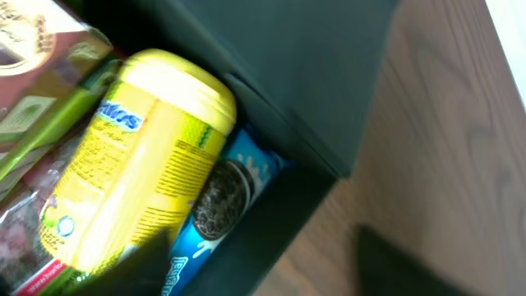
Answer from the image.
Please say which way the yellow packet near (x=140, y=164) must be moved horizontally for it to be centred in this photo.

Right.

The yellow packet near (x=140, y=164) wider than 3 cm?

Yes.

Seen from the camera, does the Oreo packet near (x=222, y=197) appear farther or closer than the yellow packet near (x=140, y=164)?

Farther.

Horizontally in the photo, is the path from the yellow packet near (x=140, y=164) to the Oreo packet near (x=222, y=197) to the right or to the left?

Right.

